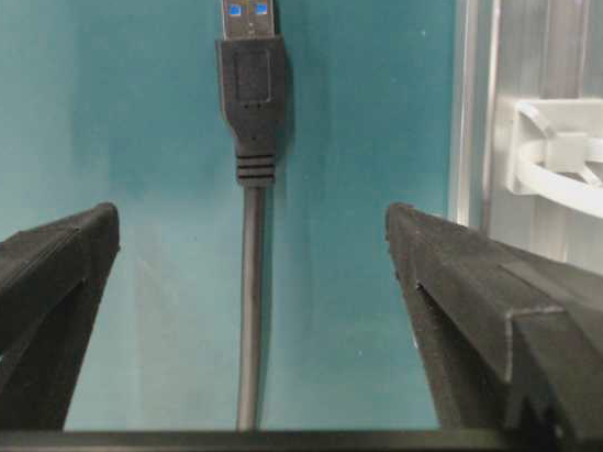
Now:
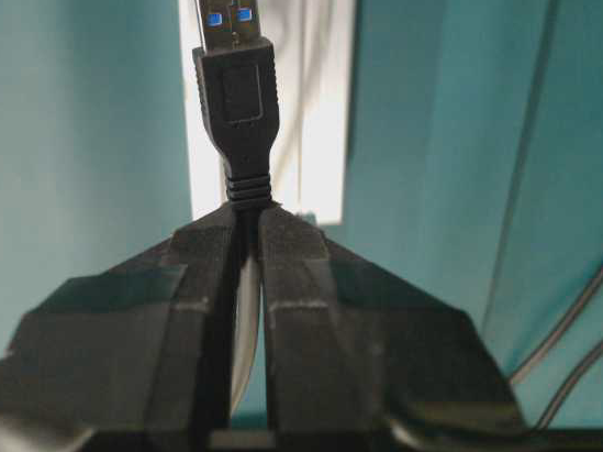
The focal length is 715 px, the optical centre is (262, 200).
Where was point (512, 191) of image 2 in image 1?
out of view
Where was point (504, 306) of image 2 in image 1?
out of view
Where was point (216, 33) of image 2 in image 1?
moved
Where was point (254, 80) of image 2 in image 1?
moved
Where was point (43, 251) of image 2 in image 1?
out of view
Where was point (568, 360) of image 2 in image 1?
out of view
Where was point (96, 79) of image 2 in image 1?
out of view
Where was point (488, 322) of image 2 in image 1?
out of view
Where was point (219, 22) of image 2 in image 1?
moved
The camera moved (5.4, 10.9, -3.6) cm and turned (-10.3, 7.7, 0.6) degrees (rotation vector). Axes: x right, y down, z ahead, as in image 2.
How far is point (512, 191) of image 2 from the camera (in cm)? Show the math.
In image 1: out of view, so can't triangulate
Estimated depth ≈ 32.1 cm
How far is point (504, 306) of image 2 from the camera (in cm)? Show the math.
In image 1: out of view, so can't triangulate
Estimated depth ≈ 35.4 cm
